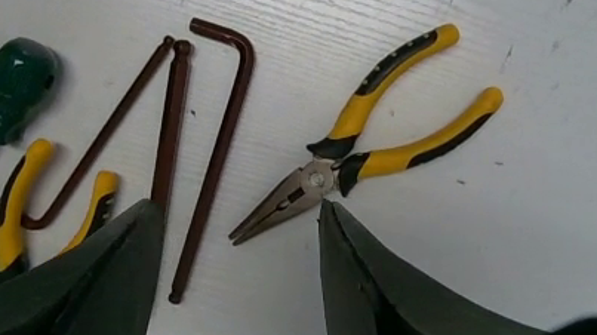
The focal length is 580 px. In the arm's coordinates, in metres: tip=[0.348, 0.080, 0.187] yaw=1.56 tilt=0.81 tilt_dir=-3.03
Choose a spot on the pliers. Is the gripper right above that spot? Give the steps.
Pliers: pixel (334, 169)
Spot straight below the gripper: (293, 153)
Offset right in the picture ≈ 0.022 m
Offset up in the picture ≈ -0.008 m
Picture right, in the arm's axes = (cos(yaw), sin(yaw)) = (cos(1.56), sin(1.56)) = (0.011, 1.000)
Picture up, in the arm's axes = (-sin(yaw), cos(yaw)) = (-1.000, 0.011)
Move = offset right × picture right + offset up × picture up = 0.022 × (0.011, 1.000) + (-0.008) × (-1.000, 0.011) = (0.008, 0.022) m
New position = tip + move = (0.348, 0.080) + (0.008, 0.022) = (0.356, 0.102) m
Distance to move = √(0.008² + 0.022²) = 0.023 m
Lined up (within 0.02 m)? 0.023 ≥ 0.02, so no
